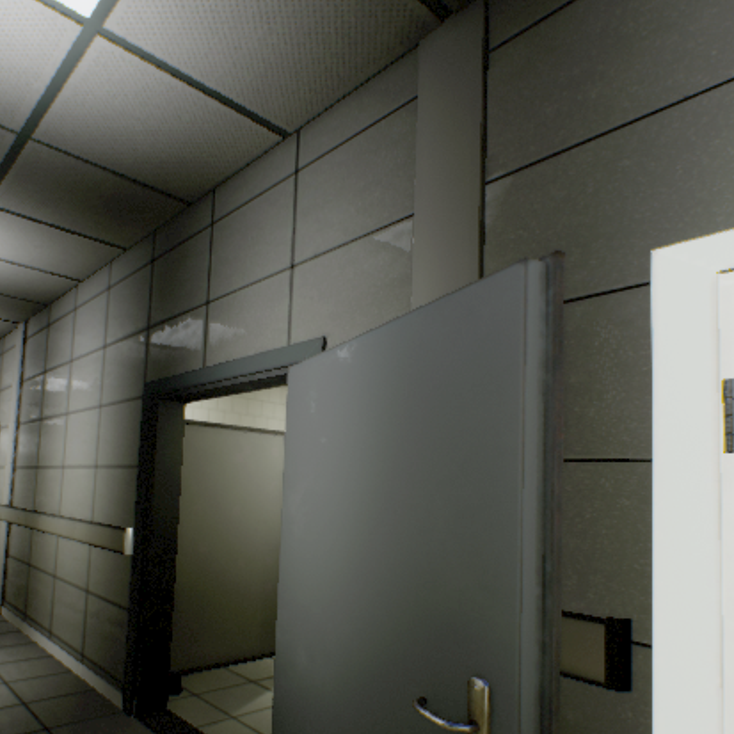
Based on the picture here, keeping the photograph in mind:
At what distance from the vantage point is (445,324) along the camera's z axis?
1603 millimetres

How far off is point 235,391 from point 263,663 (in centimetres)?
267

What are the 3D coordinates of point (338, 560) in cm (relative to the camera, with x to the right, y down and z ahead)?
(-10, 69, 193)

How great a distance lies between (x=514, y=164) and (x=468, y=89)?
381 millimetres

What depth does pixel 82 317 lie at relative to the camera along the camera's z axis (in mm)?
5034

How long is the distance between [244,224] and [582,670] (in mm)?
2715

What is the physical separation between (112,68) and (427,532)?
7.89 ft

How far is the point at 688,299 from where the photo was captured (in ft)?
5.18

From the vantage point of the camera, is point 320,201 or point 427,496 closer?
point 427,496

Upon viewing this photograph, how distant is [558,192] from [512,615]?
1327 millimetres

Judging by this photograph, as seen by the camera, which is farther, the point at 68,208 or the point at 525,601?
the point at 68,208

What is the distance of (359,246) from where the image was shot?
101 inches

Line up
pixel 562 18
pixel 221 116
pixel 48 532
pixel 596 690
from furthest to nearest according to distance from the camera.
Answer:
pixel 48 532 > pixel 221 116 > pixel 562 18 > pixel 596 690

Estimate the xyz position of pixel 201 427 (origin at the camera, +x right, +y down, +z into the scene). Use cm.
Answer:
(-122, 46, 406)

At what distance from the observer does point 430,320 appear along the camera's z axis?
1.66 m

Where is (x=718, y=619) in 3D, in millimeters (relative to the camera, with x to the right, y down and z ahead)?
(842, 614, 1361)

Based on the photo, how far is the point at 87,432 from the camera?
14.9 ft

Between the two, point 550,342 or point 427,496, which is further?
point 427,496

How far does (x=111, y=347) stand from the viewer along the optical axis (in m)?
4.45

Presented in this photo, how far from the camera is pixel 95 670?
3.80m

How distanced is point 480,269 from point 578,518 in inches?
35.3

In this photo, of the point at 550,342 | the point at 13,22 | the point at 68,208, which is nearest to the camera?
the point at 550,342

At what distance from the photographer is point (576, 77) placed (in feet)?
6.49
